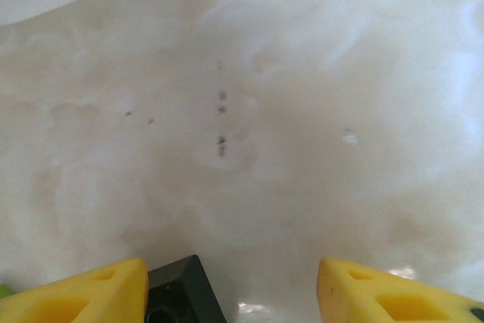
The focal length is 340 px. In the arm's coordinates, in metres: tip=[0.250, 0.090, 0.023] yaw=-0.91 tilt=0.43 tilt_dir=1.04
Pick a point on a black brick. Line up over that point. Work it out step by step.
Black brick: at (184, 299)
Spot straight below the gripper: (241, 254)
Gap right in the picture ~ -0.015 m
Gap up in the picture ~ -0.009 m
Picture right, in the arm's axes = (cos(yaw), sin(yaw)) = (cos(-0.91), sin(-0.91)) = (0.614, -0.790)
Picture up, in the arm's axes = (-sin(yaw), cos(yaw)) = (0.790, 0.614)
Move = gap right * picture right + gap up * picture up = -0.015 * (0.614, -0.790) + (-0.009) * (0.790, 0.614) = (-0.016, 0.006) m
Goal = tip + move = (0.250, 0.090) + (-0.016, 0.006) = (0.234, 0.096) m
Length of the move = sqrt((-0.016)**2 + 0.006**2) = 0.017 m
Lined up already (within 0.02 m)? 0.017 < 0.02, so yes
